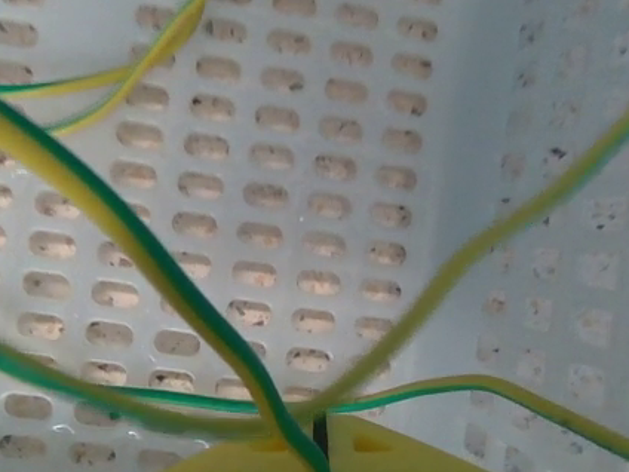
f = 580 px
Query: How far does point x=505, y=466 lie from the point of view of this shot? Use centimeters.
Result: approx. 12.0 centimeters
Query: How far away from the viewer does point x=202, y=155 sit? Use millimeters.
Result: approx. 140 millimeters
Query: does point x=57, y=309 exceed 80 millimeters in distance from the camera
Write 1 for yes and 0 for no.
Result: 1
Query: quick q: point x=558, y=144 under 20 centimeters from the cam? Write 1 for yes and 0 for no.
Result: 1
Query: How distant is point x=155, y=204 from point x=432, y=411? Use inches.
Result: approx. 3.3 inches
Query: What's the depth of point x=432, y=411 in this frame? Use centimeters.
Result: approx. 14.2 centimeters
